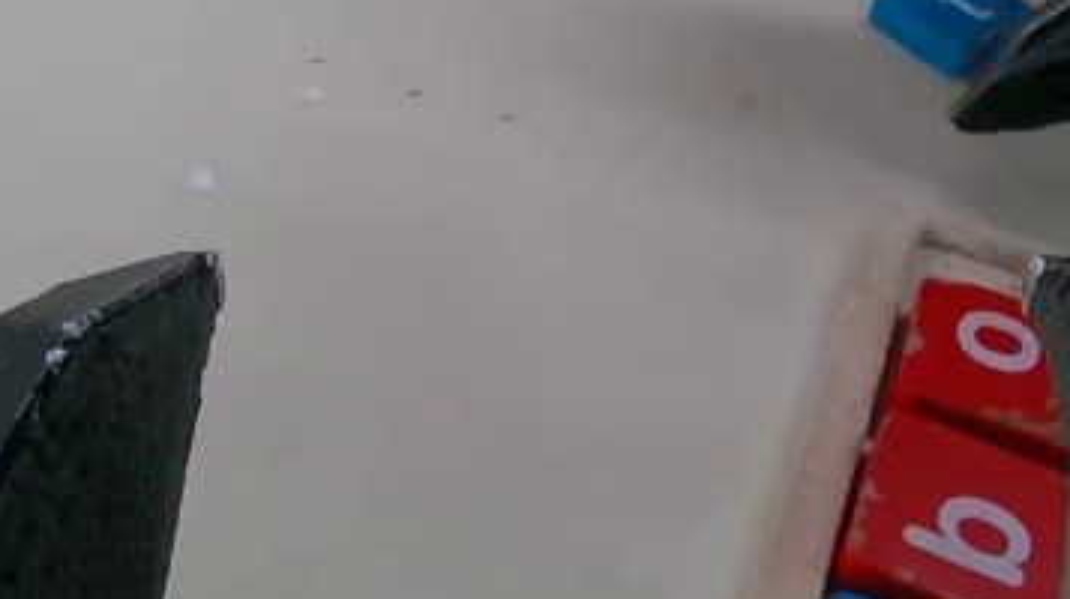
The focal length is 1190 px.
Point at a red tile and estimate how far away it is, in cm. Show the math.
Location: (954, 537)
Edge pixels: (858, 495), (1063, 563)
Size in the image = sqrt((1063 - 858)^2 + (563 - 495)^2) = 216 px
True size: about 3.1 cm
Distance = focal length * true size / size in the image = 1190 * 3.1 / 216 = 17.1 cm
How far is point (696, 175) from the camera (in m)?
0.252
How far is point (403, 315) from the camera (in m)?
0.216
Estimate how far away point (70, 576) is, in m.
0.072
